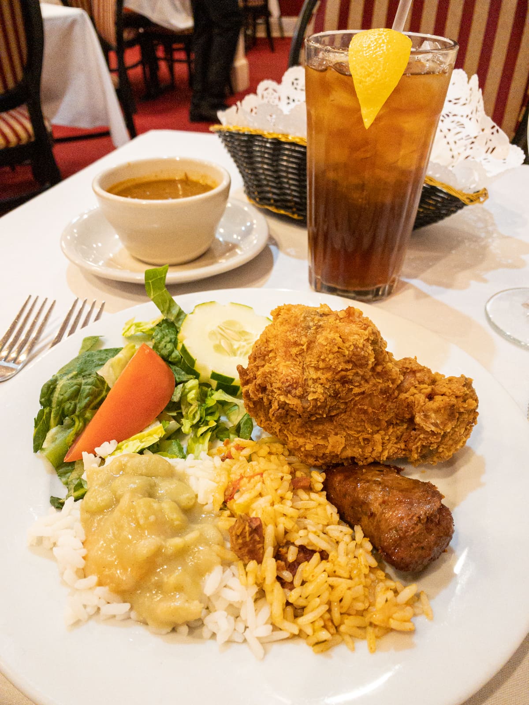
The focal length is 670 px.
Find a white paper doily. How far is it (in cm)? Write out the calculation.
Position in the image: (451, 144)
Edges: (218, 113), (521, 151)
Size in the image = √((521 − 218)² + (151 − 113)²) = 305 px
True size ≈ 22.6 cm
Distance = focal length × true size ÷ size in the image = 670 × 22.6 ÷ 305 = 49.6 cm
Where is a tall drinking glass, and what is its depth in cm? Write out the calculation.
Position in the image: (366, 163)
Edges: (348, 296), (407, 34)
Size in the image = √((407 − 348)² + (296 − 34)²) = 269 px
True size ≈ 16.5 cm
Distance = focal length × true size ÷ size in the image = 670 × 16.5 ÷ 269 = 41.1 cm
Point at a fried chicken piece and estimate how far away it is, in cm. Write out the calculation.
Position in the image: (350, 393)
Edges: (250, 357), (468, 433)
Size in the image = √((468 − 250)² + (433 − 357)²) = 231 px
True size ≈ 11.6 cm
Distance = focal length × true size ÷ size in the image = 670 × 11.6 ÷ 231 = 33.6 cm
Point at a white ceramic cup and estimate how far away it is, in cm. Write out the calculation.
Position in the image: (165, 216)
Edges: (100, 207), (223, 210)
Size in the image = √((223 − 100)² + (210 − 207)²) = 123 px
True size ≈ 8.4 cm
Distance = focal length × true size ÷ size in the image = 670 × 8.4 ÷ 123 = 45.8 cm
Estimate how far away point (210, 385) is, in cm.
39.7
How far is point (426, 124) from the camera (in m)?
0.39
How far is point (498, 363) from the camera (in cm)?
40.4
